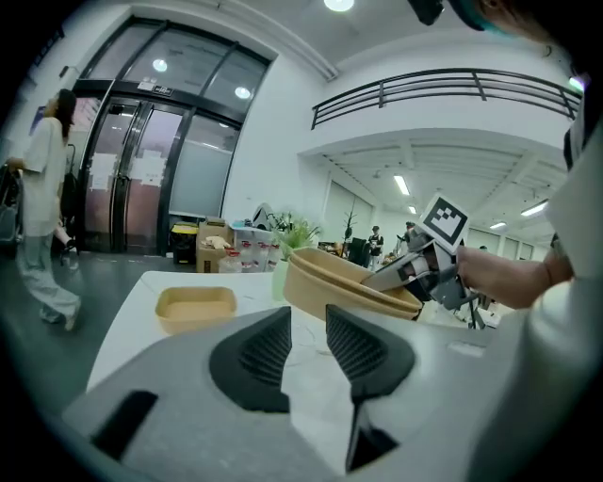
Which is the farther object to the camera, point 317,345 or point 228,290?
point 228,290

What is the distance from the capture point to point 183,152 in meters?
1.663

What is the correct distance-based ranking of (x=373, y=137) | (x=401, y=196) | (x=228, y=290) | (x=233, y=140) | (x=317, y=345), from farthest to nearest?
(x=401, y=196), (x=233, y=140), (x=373, y=137), (x=228, y=290), (x=317, y=345)

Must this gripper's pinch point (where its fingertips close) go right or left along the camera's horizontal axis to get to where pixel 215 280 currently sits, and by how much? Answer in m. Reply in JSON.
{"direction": "left", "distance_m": 0.302}

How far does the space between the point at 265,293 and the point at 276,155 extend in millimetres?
2727

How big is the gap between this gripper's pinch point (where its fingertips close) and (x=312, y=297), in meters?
0.037

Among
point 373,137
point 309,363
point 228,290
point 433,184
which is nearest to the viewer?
point 309,363

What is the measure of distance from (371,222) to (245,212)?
4668 mm

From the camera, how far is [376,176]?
2702mm

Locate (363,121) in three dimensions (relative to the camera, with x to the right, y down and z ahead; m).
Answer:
(0.866, -1.764, 1.704)

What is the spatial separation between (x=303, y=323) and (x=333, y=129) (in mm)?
2820

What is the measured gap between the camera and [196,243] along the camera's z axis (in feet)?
5.485

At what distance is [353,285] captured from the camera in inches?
5.07

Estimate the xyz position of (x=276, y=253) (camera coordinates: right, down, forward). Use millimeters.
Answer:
(-473, 248, 2266)

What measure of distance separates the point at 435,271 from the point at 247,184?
102.93 inches

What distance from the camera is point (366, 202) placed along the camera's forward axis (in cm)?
498.9

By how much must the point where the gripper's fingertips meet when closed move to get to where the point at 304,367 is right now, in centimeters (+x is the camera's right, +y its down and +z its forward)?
(-1.0, 17.4, 8.8)

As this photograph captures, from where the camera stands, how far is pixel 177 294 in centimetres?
24.4

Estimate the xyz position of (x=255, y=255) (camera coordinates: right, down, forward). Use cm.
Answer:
(-76.3, 26.3, 209.6)

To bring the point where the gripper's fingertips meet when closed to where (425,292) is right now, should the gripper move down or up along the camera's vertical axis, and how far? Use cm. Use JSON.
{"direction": "down", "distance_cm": 3.1}

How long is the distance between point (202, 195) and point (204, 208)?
0.232 m

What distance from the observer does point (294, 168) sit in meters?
2.793

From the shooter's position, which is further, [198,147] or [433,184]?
[433,184]

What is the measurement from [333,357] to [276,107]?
3448mm

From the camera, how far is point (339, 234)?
4.441 metres

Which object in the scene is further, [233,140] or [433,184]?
[433,184]

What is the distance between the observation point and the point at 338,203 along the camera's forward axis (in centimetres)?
411.1
